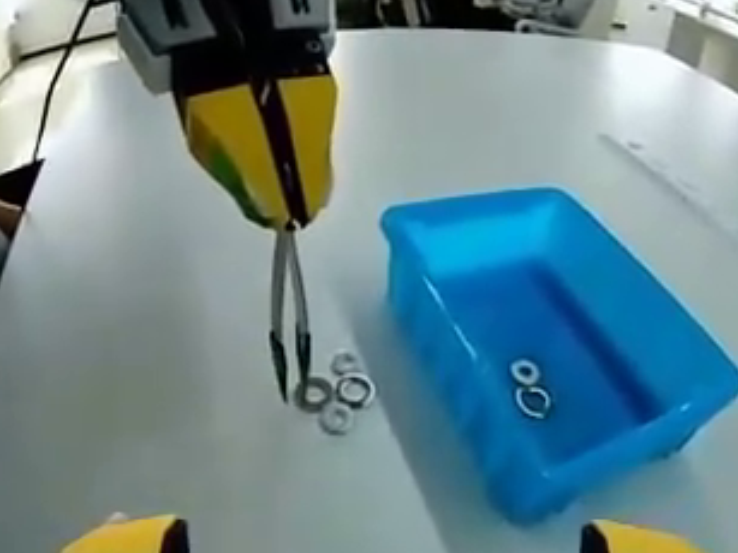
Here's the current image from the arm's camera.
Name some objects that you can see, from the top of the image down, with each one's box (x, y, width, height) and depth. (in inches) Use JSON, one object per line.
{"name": "metal washer", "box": [334, 373, 43, 38], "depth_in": 9.5}
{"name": "metal washer", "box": [293, 377, 41, 37], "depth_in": 9.3}
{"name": "metal washer", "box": [514, 385, 39, 36], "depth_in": 9.3}
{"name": "metal washer", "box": [317, 402, 36, 33], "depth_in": 9.0}

